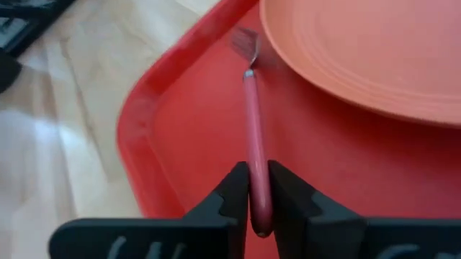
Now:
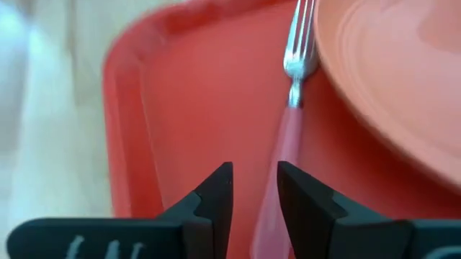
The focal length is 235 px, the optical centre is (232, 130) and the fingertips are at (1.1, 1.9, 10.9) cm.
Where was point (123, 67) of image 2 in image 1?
[133, 140]
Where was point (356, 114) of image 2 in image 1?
[332, 94]
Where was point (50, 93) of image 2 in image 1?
[90, 181]
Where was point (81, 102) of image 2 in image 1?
[112, 180]
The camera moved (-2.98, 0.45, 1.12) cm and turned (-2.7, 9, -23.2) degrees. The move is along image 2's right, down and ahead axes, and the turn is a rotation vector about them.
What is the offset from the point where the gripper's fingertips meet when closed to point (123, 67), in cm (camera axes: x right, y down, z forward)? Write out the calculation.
In image 1: (133, 140)
Lens distortion: small
Without the rotation = (133, 140) rotated by (2.7, -9, 23.2) degrees = (94, 78)
Parallax in x = 94 - 123 = -29 px
Pixels from centre = 94 - 232 = -138 px
Depth = (focal length · move right - pixels from centre · move ahead) / parallax = (235 · (-2.98) - (-138) · 1.12) / (-29) = (-700.3 - (-154.56)) / (-29) = -545.74 / (-29) = 18.8 cm
Right of the camera = (x - centre x) · depth / focal length = (123 - 232) · 18.8 / 235 = -8.7 cm
Down from the camera = (y - centre y) · depth / focal length = (67 - 130) · 18.8 / 235 = -5.0 cm
From the fingertips = (right, down, depth) - fingertips = (-8.7, -5.0, 18.8) - (1.1, 1.9, 10.9) = (-9.8, -6.9, 7.9) cm
If I closed now, would that point be between the fingertips? no
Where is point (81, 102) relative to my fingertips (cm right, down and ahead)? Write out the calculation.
In image 1: (112, 180)
Lens distortion: small
Without the rotation = (112, 180) rotated by (2.7, -9, 23.2) degrees = (53, 109)
Parallax in x = 53 - 81 = -28 px
Pixels from centre = 53 - 232 = -179 px
Depth = (focal length · move right - pixels from centre · move ahead) / parallax = (235 · (-2.98) - (-179) · 1.12) / (-28) = (-700.3 - (-200.48)) / (-28) = -499.82 / (-28) = 17.9 cm
Right of the camera ≈ -11.7 cm
Down from the camera ≈ -2.1 cm
From the fingertips = (right, down, depth) - fingertips = (-11.7, -2.1, 17.9) - (1.1, 1.9, 10.9) = (-12.8, -4.0, 7.0) cm
If I closed now, would that point be between the fingertips? no
